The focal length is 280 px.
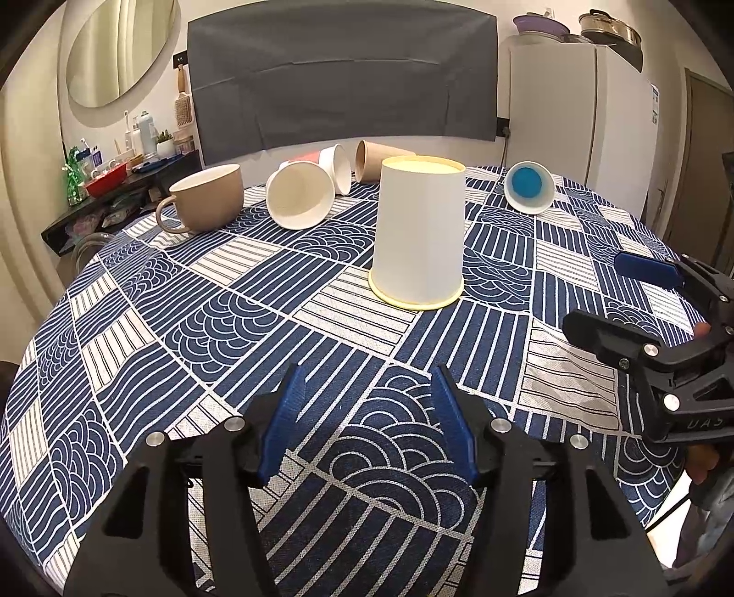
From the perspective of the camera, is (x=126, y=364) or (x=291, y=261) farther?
(x=291, y=261)

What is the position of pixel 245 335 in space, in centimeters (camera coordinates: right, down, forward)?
(-8.0, 2.4, 17.4)

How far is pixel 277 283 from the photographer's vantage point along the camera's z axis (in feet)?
0.718

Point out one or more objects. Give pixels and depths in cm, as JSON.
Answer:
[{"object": "white paper cup", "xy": [419, 232], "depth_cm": 16.3}, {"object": "tan mug", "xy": [207, 198], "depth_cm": 27.6}]

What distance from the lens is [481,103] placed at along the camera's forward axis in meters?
0.870

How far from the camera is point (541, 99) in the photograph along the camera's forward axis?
703 millimetres

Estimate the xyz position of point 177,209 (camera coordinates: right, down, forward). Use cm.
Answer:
(-23.0, -11.0, 27.7)

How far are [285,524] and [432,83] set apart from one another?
1.174m

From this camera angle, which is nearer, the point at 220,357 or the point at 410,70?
the point at 220,357

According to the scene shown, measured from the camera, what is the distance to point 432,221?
15.7 centimetres

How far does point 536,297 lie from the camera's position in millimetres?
195

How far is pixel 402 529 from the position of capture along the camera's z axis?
8.5 centimetres

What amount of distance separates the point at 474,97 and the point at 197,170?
1.085 meters

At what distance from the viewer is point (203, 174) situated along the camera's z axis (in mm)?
323

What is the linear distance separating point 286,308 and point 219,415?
90 mm

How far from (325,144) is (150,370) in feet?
3.113

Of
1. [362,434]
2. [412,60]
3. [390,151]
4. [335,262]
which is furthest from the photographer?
[412,60]

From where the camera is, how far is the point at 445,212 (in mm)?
155
